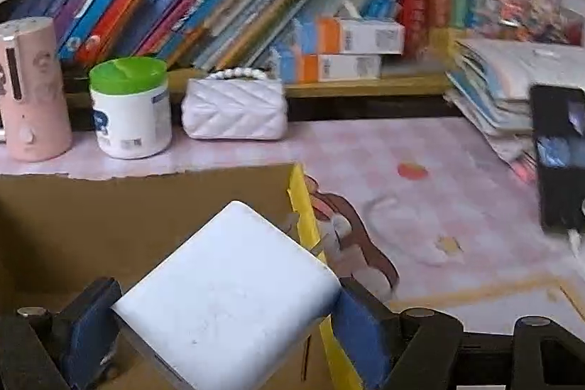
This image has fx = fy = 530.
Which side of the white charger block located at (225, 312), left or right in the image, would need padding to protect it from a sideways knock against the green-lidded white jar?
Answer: left
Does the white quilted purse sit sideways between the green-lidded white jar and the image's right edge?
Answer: yes
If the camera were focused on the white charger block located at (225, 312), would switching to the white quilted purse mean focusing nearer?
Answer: no
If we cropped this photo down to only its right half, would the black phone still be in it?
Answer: yes
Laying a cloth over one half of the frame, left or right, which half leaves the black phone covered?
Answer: right
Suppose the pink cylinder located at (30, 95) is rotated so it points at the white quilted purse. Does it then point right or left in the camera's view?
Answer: right
